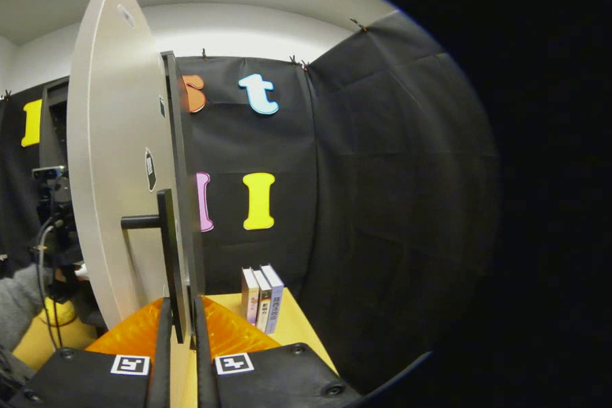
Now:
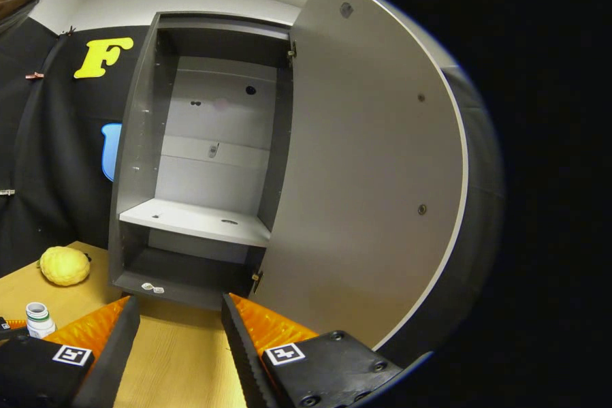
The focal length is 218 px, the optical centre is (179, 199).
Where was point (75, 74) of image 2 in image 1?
[22, 142]
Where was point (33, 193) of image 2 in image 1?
[22, 255]
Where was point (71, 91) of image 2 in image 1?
[23, 160]
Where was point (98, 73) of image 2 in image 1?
[38, 139]
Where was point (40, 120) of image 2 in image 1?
[7, 190]
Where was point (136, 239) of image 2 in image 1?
hidden
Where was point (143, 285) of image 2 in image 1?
hidden
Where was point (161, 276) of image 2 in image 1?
hidden
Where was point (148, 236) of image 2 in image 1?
hidden
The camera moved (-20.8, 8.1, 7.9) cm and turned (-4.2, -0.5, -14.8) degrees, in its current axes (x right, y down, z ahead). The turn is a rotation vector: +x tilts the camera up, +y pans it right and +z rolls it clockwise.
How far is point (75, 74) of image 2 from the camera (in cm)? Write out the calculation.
Match in image 1: (22, 142)
Lens distortion: too large to triangulate
Depth ≈ 84.0 cm
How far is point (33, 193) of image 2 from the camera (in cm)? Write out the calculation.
Match in image 1: (22, 255)
Lens distortion: too large to triangulate
Depth ≈ 90.8 cm
